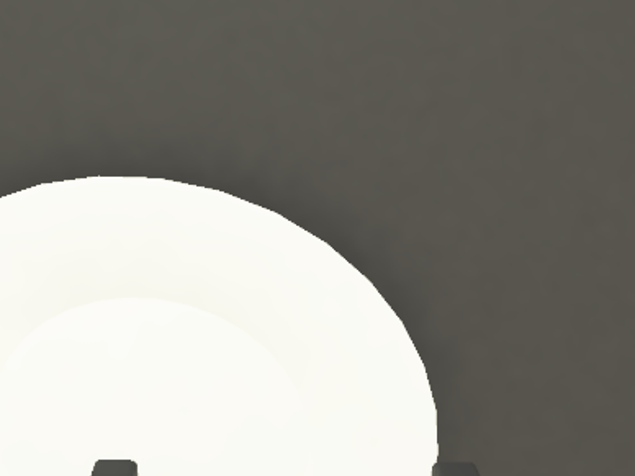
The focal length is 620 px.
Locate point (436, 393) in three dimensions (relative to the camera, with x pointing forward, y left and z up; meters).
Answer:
(0.267, -0.050, -0.067)

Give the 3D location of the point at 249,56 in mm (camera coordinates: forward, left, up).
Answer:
(217, 24, 63)

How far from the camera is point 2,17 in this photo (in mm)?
207

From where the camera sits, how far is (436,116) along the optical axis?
227 mm

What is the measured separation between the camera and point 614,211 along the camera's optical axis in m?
0.24

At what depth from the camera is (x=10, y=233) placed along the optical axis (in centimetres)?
22.0

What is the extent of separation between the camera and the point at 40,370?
0.25m

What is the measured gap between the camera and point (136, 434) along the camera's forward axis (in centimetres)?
26.3

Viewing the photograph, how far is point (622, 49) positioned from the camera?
0.22 meters

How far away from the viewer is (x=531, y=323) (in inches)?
10.14
